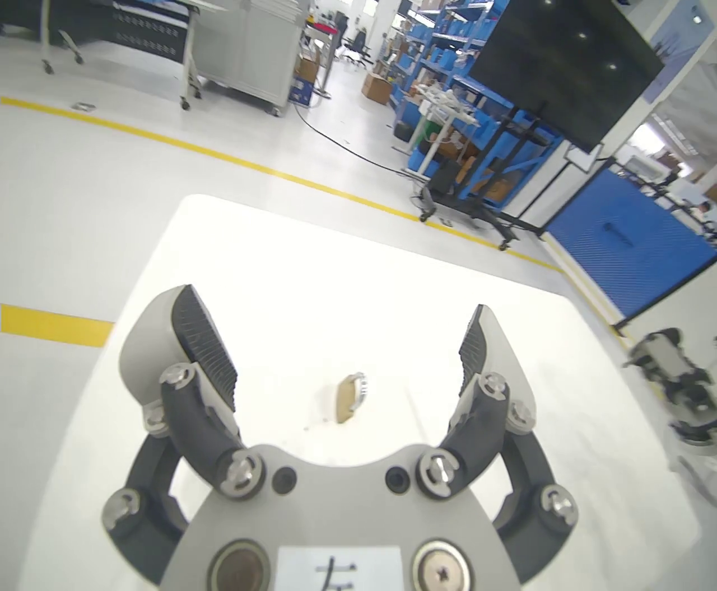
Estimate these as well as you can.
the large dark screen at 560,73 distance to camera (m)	1.66
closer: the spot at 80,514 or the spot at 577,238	spot at 80,514
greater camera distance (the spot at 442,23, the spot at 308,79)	spot at 442,23
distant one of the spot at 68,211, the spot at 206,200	spot at 68,211
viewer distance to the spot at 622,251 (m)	2.45
